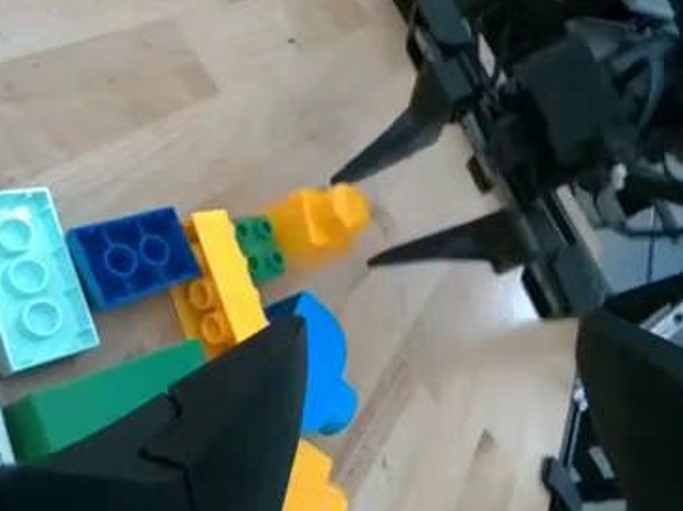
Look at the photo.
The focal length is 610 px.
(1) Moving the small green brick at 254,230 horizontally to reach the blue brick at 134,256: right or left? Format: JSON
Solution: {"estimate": "left"}
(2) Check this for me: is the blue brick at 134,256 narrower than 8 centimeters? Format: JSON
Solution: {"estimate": true}
